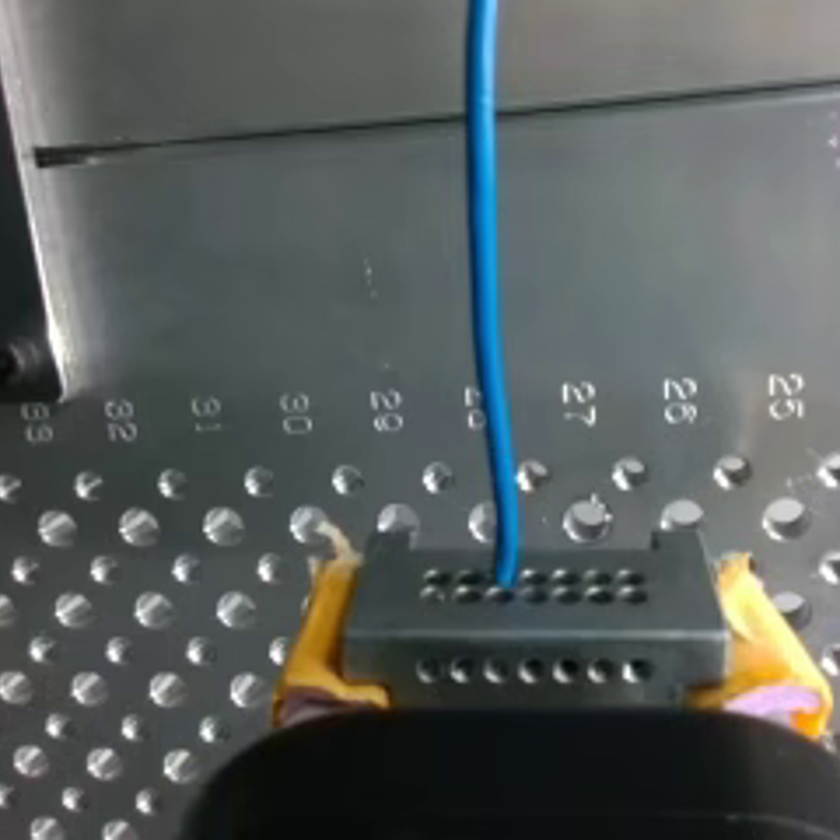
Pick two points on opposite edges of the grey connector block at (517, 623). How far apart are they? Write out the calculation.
Actual size ≈ 3.9 cm
Edges: (347, 631), (717, 614)
Size in pixels = sqrt((717 - 347)^2 + (631 - 614)^2) = 370 px
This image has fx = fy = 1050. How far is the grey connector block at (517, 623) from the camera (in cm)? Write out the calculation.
Distance from the camera = focal length * actual size / size in pixels = 1050 * 3.9 / 370 = 11.1 cm
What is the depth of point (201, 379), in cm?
22.3
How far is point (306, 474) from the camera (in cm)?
22.5
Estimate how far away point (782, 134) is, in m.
0.189
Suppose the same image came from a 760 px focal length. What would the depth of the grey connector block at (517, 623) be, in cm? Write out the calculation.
Distance from the camera = focal length * actual size / size in pixels = 760 * 3.9 / 370 = 8.0 cm
